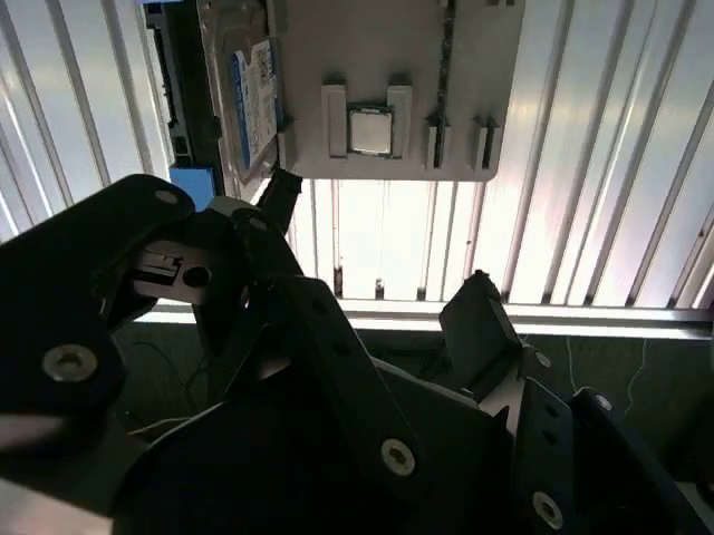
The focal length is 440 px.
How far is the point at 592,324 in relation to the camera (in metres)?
0.43

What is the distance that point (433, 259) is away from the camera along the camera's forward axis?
407 mm

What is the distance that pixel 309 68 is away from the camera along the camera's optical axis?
317 millimetres

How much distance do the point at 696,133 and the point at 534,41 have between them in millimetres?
150

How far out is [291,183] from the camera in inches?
5.52

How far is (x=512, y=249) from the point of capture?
398mm

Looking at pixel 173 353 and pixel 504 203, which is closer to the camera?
pixel 504 203

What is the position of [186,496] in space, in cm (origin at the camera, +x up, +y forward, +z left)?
(-3.0, 5.6, 2.2)

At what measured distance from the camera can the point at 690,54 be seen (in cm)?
31.0

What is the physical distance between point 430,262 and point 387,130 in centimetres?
13.4

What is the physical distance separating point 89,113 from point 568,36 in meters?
0.37

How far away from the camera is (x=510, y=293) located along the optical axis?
1.383 ft

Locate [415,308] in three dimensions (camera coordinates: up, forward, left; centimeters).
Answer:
(-4.3, 43.3, -5.9)

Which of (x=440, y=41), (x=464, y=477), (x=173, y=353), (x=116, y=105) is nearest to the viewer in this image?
(x=464, y=477)

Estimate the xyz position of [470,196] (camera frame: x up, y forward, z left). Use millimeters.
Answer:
(57, 373, -97)

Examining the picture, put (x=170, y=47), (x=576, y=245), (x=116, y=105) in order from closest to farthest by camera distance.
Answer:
(x=170, y=47), (x=116, y=105), (x=576, y=245)

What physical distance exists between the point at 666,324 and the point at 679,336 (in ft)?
0.07

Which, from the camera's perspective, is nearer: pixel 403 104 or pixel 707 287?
pixel 403 104

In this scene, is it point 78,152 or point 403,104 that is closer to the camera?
point 403,104

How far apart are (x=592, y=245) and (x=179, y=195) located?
38.4cm

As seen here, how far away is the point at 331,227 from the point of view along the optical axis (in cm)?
39.4

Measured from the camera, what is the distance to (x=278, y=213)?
128 millimetres

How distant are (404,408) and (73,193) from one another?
40.7 cm
